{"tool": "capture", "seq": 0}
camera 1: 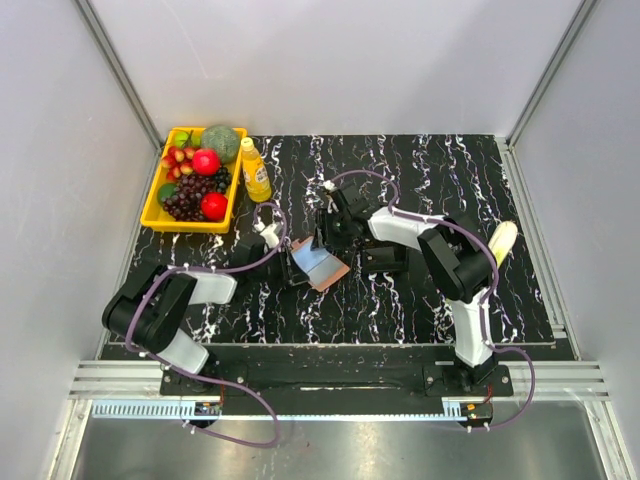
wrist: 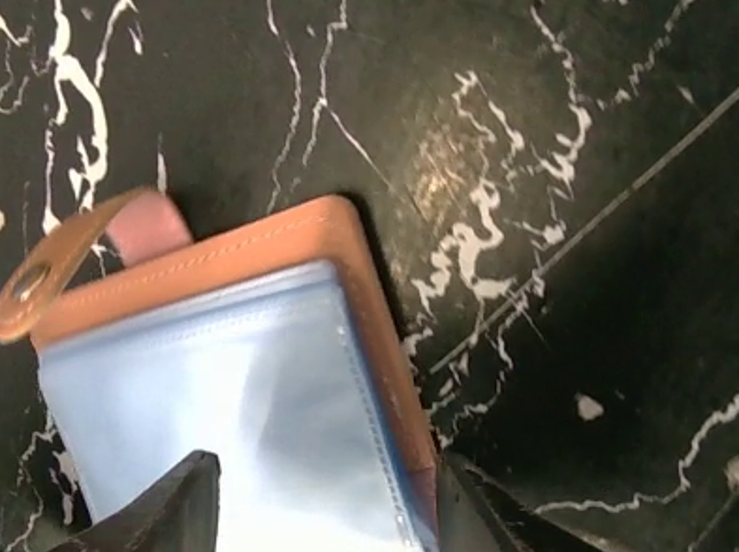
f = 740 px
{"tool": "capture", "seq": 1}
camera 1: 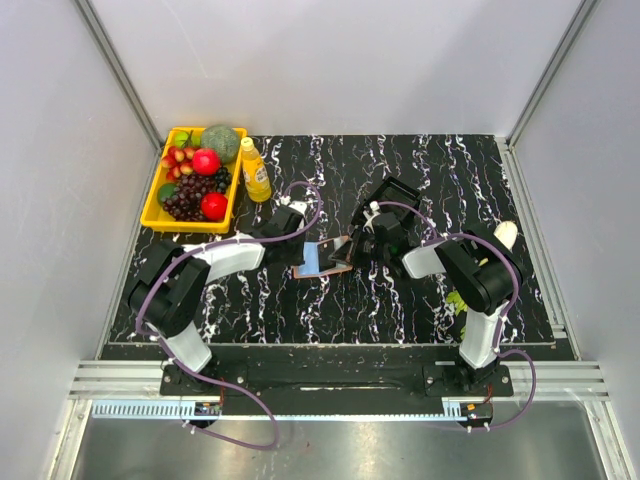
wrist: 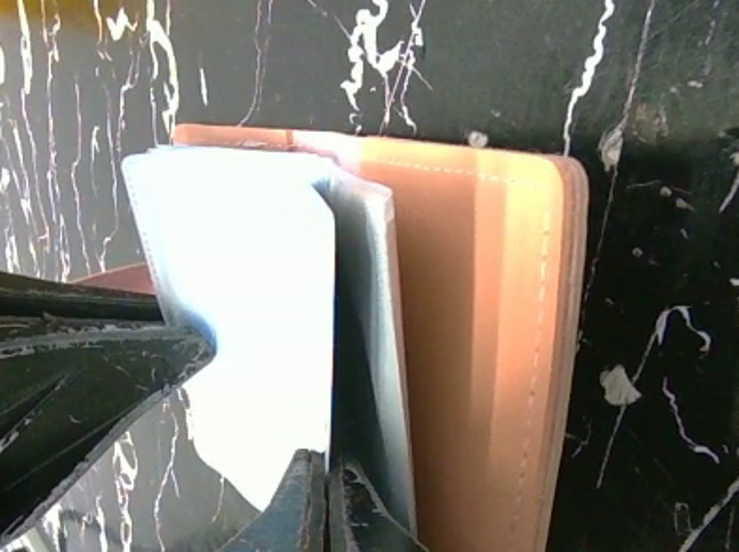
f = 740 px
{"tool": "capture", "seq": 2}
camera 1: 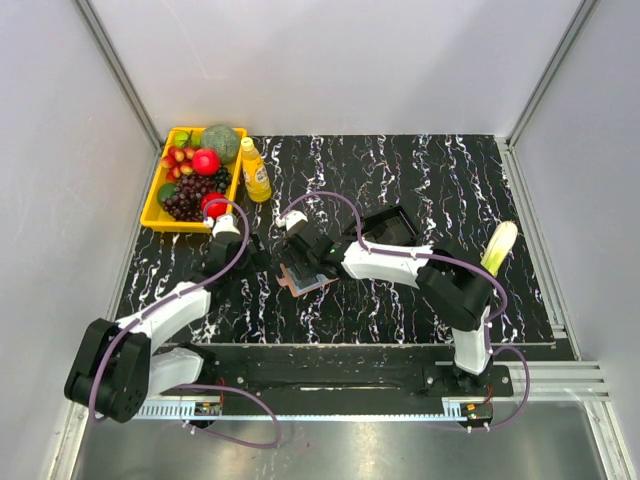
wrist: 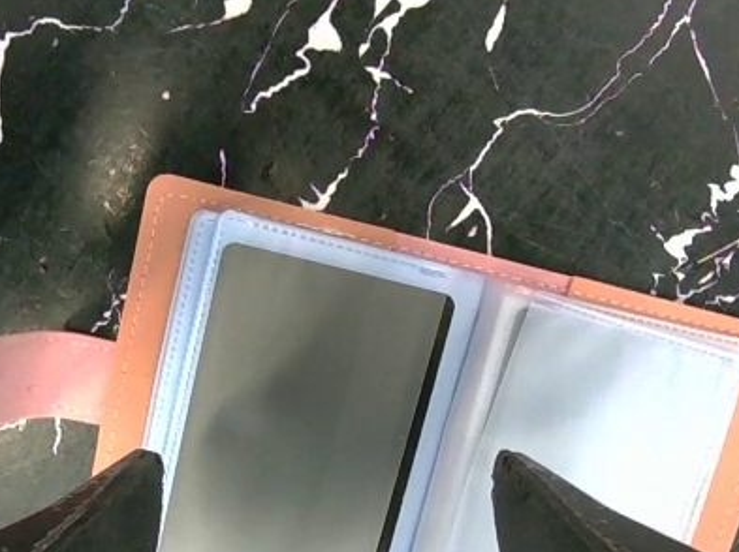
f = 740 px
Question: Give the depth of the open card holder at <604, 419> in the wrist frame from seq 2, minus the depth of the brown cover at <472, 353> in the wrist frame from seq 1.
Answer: 2.0in.

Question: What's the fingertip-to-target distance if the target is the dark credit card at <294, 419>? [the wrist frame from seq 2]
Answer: Around 1.0in.

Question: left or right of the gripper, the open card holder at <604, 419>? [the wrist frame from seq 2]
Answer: Right.

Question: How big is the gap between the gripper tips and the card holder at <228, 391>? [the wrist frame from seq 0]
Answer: Around 1.2in.

